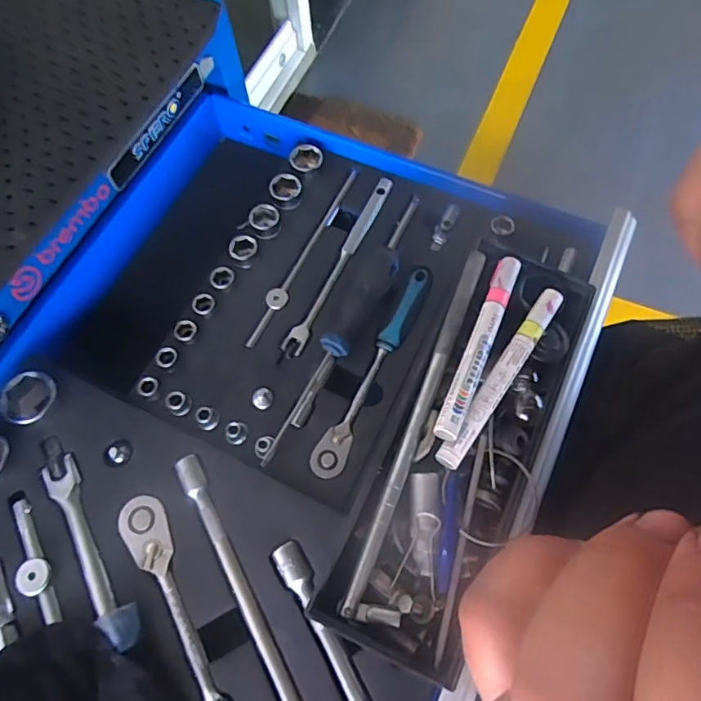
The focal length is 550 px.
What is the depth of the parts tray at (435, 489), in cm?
36.4
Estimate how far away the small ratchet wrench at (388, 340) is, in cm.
42.9
